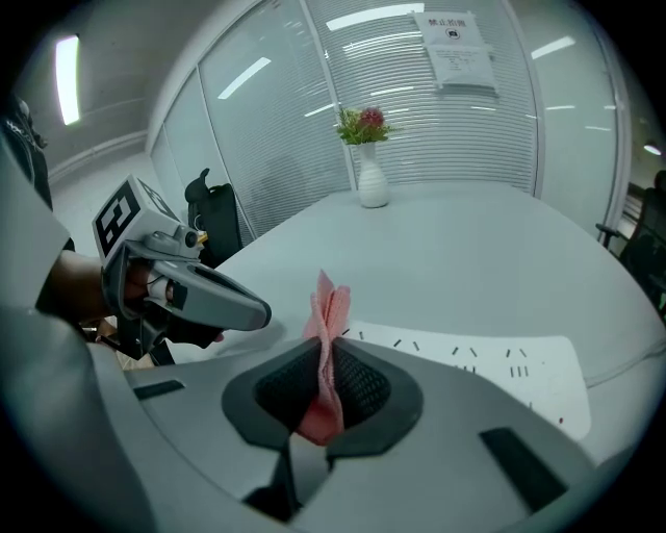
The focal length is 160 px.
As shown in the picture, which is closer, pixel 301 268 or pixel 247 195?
pixel 301 268

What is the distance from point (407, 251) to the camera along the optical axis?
10.18 inches

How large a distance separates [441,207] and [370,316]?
1.358ft

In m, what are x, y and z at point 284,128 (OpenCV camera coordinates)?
(-0.314, -0.921, 0.872)

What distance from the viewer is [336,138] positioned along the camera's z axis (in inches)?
31.97

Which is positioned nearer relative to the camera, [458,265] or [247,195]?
[458,265]

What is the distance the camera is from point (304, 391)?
83 millimetres

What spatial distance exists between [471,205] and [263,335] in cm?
59.4

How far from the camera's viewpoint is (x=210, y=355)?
0.165m

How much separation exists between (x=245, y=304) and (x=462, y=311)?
21.6cm

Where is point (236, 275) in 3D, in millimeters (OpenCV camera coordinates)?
(-223, 33, 343)

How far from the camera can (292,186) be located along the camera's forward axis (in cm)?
113.1

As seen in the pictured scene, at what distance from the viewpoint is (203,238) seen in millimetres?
1210

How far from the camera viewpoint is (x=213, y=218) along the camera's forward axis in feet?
3.160

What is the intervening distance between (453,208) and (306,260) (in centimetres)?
42.5

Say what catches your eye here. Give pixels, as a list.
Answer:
- cloth [326,322]
- strip [490,363]

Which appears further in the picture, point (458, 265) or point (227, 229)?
point (227, 229)

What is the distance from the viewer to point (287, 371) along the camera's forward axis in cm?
6.9
